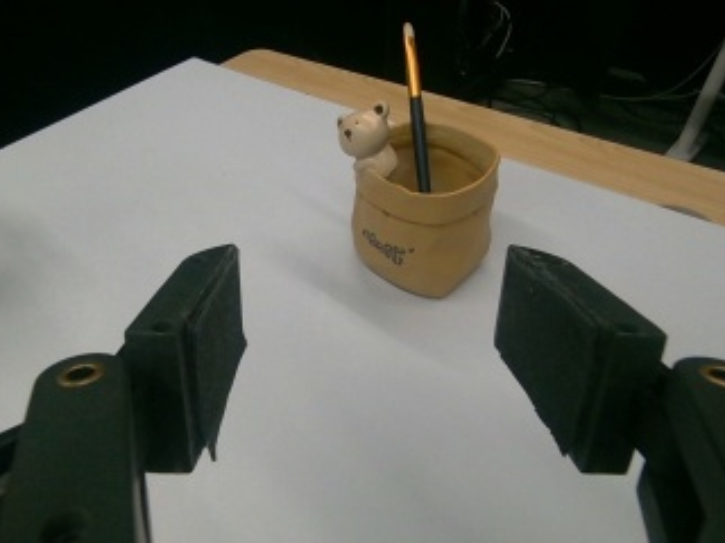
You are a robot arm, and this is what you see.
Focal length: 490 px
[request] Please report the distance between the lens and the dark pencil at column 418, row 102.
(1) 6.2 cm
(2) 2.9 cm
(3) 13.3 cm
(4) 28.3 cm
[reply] (4) 28.3 cm
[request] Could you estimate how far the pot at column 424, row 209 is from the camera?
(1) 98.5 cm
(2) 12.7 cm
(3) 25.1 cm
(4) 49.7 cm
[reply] (3) 25.1 cm
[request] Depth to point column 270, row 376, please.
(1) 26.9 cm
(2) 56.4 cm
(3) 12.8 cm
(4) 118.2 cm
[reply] (1) 26.9 cm
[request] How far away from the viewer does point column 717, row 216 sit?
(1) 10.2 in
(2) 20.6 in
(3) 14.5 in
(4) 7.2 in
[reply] (3) 14.5 in
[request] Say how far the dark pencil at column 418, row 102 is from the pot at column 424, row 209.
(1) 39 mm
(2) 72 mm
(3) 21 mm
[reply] (2) 72 mm
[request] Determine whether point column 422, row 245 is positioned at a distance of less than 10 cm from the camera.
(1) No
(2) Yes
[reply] (1) No
